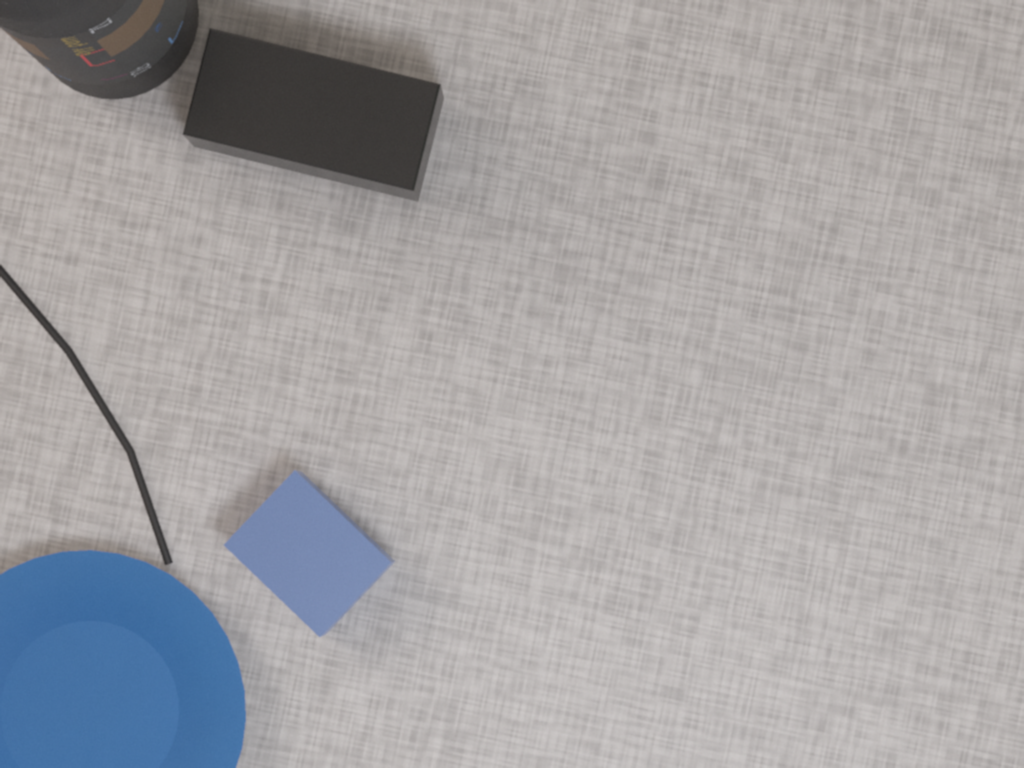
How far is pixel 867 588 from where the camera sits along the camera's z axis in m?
1.162

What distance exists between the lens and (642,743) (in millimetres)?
1159

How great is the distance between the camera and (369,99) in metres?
1.135

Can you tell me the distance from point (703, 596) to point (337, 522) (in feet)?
0.539

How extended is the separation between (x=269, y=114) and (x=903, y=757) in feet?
1.283

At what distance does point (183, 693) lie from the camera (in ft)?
3.798

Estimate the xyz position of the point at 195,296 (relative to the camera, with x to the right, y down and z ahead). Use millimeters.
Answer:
(-140, -39, 1172)

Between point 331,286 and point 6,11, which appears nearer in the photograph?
point 6,11

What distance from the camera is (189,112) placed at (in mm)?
1137

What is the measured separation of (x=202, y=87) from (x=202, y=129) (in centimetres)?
1.8

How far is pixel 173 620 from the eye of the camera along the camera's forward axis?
115.2 cm

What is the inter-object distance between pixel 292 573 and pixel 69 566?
9.9 centimetres

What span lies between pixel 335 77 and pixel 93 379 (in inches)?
6.79

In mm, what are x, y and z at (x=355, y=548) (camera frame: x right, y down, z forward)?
(-67, 70, 1135)

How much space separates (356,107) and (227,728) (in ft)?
0.895

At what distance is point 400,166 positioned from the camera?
1.134 metres

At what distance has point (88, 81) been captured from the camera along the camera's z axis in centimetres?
113.0

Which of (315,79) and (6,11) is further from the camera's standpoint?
(315,79)

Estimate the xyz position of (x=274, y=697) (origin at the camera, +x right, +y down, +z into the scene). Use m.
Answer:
(-0.104, 0.137, 1.163)

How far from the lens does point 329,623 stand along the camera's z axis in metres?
1.133

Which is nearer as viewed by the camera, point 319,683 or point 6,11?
point 6,11
